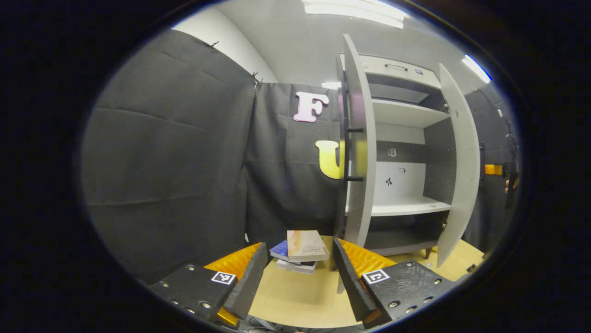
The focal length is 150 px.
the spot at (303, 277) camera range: 44.2cm
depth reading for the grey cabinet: 51.5cm
